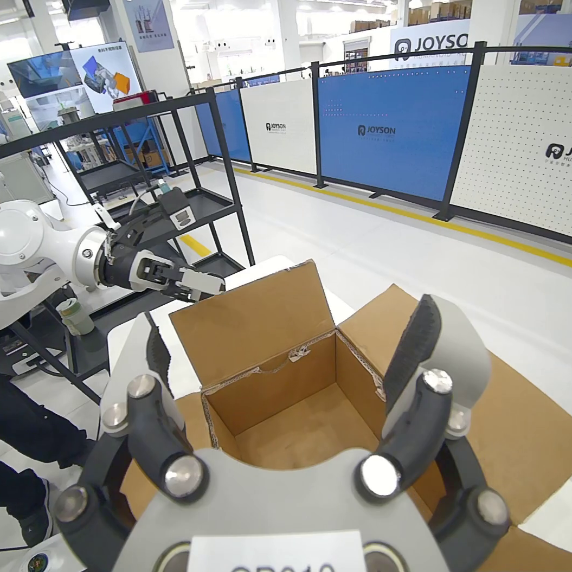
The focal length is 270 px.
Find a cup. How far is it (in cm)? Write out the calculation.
Location: (76, 319)
Edges: (63, 301), (87, 334)
Size in pixels = √((87 - 63)² + (334 - 301)²) = 41 px
Actual size ≈ 13.9 cm
Depth = focal length × actual size / size in pixels = 270 × 13.9 / 41 = 91.5 cm
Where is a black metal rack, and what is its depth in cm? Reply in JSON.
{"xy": [208, 207], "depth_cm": 97.1}
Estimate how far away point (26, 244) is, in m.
0.294
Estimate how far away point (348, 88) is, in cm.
214.3
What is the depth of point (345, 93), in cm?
219.1
